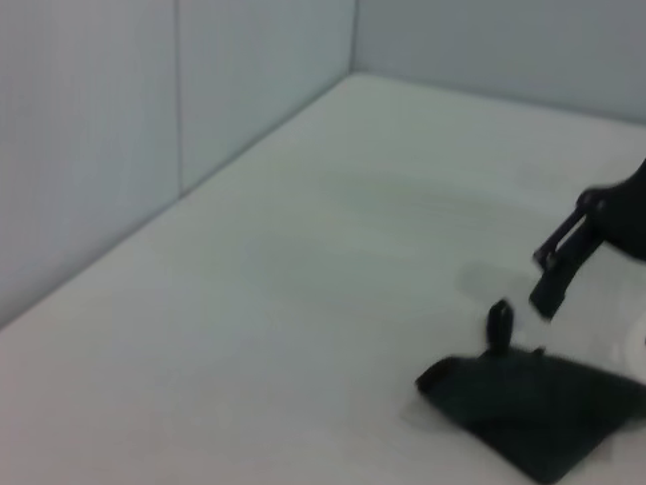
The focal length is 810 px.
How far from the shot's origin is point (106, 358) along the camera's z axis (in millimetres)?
521

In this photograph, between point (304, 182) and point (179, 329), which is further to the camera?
point (304, 182)

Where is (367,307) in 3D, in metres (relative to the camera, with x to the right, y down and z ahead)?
(0.032, 0.047, 0.585)

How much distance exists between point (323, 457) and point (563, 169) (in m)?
0.465

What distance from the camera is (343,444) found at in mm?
470

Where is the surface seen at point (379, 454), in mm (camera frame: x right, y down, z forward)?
(32, 120, 465)

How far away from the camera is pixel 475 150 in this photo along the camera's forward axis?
2.740 ft

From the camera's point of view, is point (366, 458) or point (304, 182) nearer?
point (366, 458)

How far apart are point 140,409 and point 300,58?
48.9 centimetres

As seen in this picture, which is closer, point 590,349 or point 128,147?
point 590,349

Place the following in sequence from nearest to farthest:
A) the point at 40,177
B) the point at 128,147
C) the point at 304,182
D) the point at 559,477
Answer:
1. the point at 559,477
2. the point at 40,177
3. the point at 128,147
4. the point at 304,182

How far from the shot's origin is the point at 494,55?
940 mm

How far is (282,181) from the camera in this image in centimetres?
74.9

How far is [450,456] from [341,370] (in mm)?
92

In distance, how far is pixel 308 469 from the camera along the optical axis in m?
0.453

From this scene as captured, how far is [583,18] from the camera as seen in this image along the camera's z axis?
883 millimetres

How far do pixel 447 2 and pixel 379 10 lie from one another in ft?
0.272

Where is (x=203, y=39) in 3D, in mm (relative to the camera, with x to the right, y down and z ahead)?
(-99, -169, 674)

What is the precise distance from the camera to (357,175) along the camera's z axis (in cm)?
76.9

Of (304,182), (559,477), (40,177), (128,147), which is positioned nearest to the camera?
(559,477)

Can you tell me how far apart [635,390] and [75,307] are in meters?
0.371

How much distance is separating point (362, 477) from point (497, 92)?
62.3 centimetres

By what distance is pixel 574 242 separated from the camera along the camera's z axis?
511 mm
